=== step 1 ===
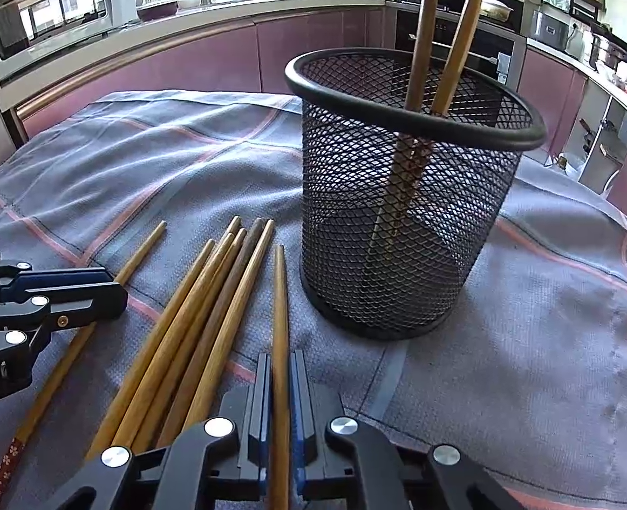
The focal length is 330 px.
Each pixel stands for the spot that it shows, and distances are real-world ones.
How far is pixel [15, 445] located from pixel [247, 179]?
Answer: approximately 20.4 cm
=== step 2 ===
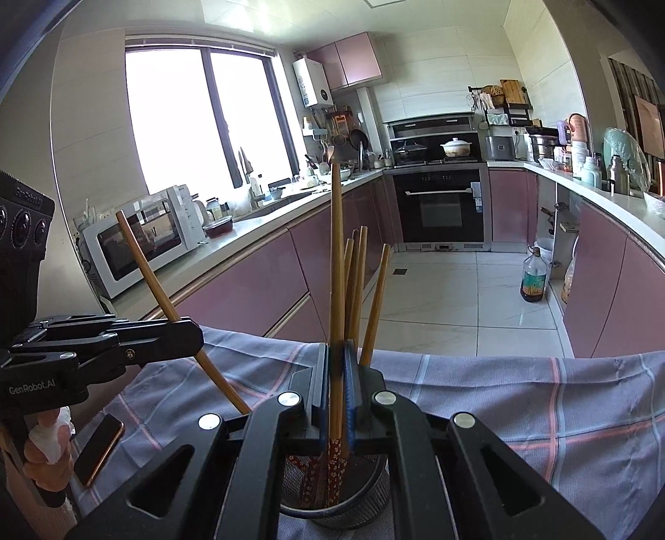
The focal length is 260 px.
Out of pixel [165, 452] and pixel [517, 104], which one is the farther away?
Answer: pixel [517, 104]
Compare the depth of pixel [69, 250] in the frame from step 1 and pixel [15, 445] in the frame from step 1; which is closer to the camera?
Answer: pixel [15, 445] in the frame from step 1
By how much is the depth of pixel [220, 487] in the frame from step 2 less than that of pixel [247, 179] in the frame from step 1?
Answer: 15.7 cm
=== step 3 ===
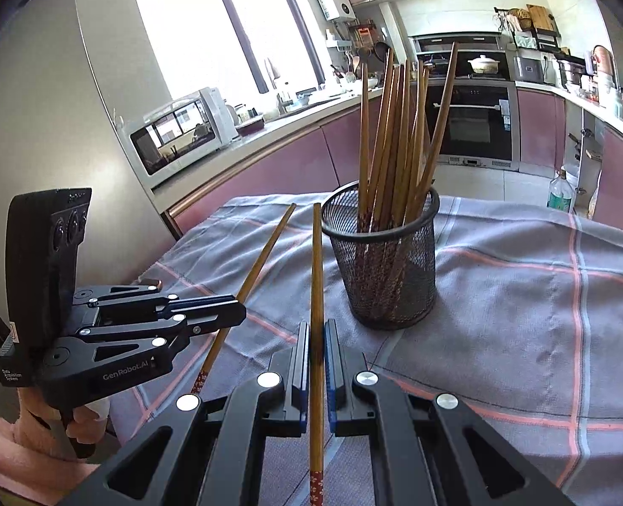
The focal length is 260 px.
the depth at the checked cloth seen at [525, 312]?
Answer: approximately 15.8 cm
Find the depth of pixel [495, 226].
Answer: approximately 23.7 cm
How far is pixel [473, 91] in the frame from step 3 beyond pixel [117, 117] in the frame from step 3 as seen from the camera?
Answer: approximately 74.8 cm
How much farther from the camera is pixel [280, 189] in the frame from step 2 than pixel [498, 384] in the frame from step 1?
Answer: 155.3 cm
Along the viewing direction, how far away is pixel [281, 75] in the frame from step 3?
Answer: approximately 118.3 cm
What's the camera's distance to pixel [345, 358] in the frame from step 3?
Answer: approximately 9.1 cm
